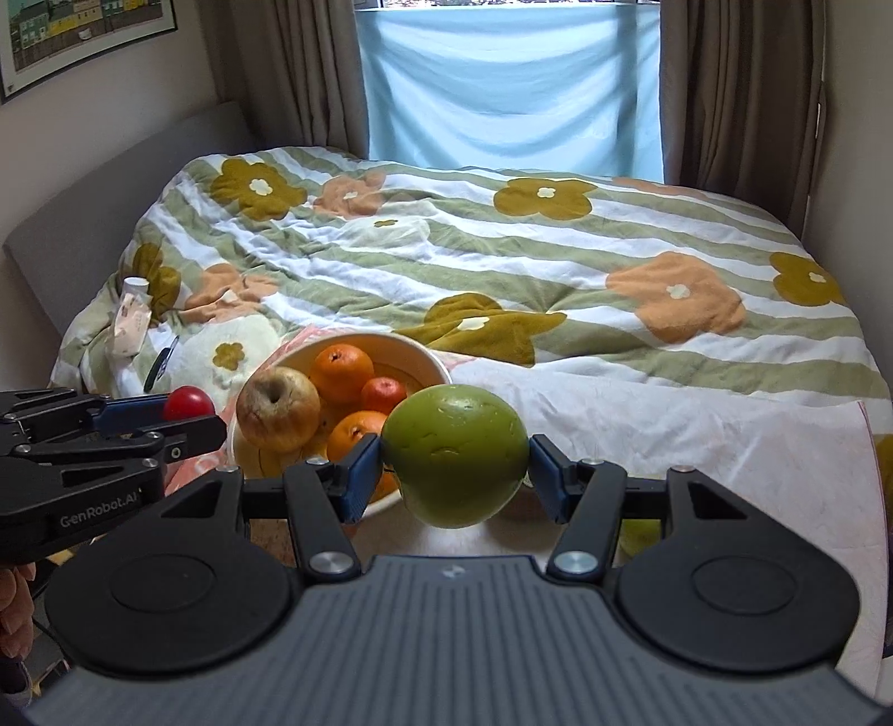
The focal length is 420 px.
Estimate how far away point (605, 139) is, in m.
1.294
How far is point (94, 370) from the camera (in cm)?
75.7
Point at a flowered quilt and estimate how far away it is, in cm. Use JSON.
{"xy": [615, 278], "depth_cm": 77.6}
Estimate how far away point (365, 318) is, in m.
0.791
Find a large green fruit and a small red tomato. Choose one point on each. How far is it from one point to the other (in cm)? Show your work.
Large green fruit: at (457, 449), depth ≈ 11.9 cm
Small red tomato: at (187, 401), depth ≈ 17.8 cm
Gap across the image ≈ 13.4 cm
Depth gap = 17.8 − 11.9 = 5.9 cm
Total distance = √(gap across the image² + depth gap²) = √(13.4² + 5.9²) = 14.6 cm
